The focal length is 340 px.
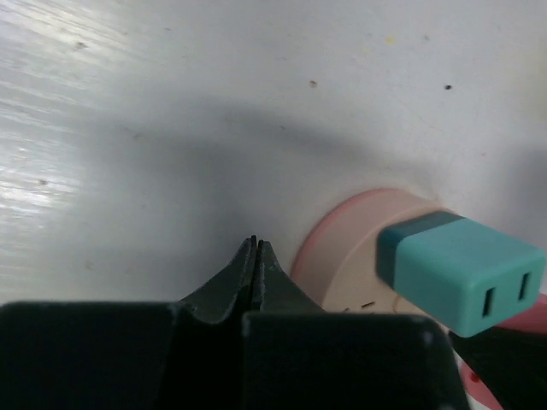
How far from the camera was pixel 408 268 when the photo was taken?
0.13m

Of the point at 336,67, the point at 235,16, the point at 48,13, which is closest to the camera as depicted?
the point at 48,13

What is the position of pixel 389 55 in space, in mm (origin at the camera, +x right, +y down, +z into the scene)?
(54, -70, 154)

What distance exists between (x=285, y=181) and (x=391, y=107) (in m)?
0.06

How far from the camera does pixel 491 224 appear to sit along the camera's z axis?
0.22m

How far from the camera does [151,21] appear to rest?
115mm

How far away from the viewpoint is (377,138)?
165mm

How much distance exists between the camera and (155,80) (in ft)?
0.40

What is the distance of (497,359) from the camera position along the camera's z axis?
0.16m

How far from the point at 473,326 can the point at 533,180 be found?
163mm

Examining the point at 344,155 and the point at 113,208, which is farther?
the point at 344,155

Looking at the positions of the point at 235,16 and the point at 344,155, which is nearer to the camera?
the point at 235,16

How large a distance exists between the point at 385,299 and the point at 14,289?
6.14 inches

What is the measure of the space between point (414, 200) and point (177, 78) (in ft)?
0.39

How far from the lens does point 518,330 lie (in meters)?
0.16

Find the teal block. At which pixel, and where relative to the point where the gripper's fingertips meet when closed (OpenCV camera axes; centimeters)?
(466, 269), offset (7.2, 0.3, -3.7)

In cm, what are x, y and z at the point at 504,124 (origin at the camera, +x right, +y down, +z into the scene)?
(13.8, -4.9, 19.7)

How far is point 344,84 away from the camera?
15.0 cm
